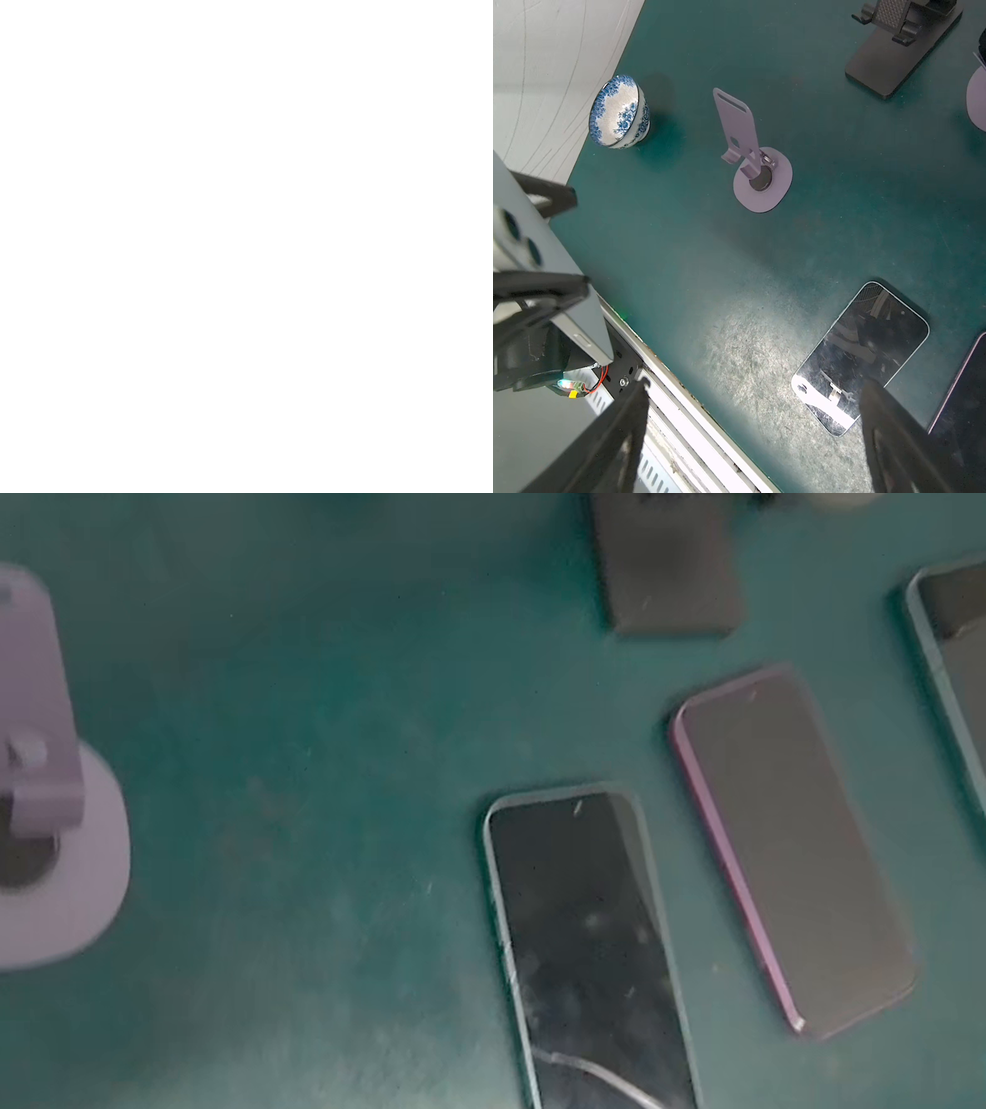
depth of the spot at (717, 882) (centimetres) = 40
depth of the spot at (266, 849) (centimetres) = 32
depth of the spot at (315, 1090) (centimetres) = 31
depth of the spot at (791, 972) (centimetres) = 40
depth of the spot at (269, 949) (centimetres) = 31
